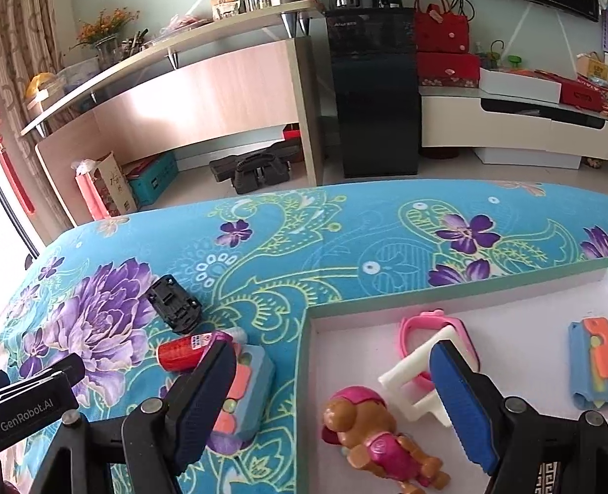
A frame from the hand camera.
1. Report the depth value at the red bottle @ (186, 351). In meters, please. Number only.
0.213
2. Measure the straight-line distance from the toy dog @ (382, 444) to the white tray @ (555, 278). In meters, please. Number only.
0.197
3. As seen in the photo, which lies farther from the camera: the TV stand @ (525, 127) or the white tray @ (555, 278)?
TV stand
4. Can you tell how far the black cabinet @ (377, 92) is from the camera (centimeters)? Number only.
102.1
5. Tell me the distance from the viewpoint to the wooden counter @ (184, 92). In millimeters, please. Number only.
1227
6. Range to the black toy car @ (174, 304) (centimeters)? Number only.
24.7
